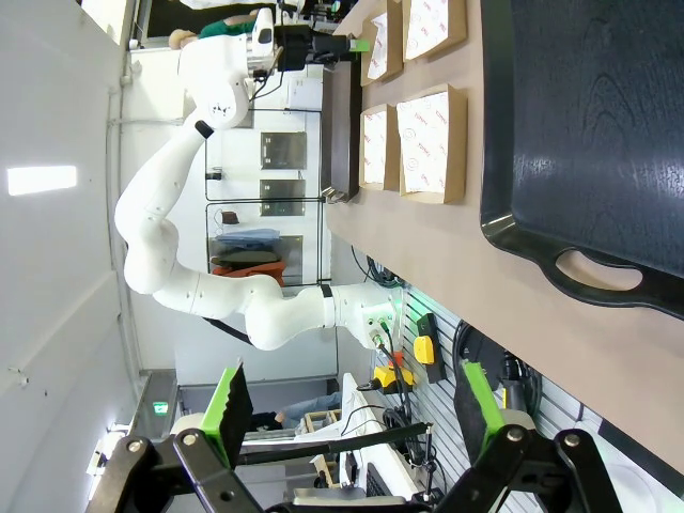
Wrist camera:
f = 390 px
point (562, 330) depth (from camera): 30 cm
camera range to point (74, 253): 270 cm
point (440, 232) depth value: 50 cm
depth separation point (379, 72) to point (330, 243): 386 cm
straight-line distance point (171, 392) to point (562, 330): 489 cm
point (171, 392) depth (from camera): 430 cm
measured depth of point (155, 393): 425 cm
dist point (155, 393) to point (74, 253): 230 cm
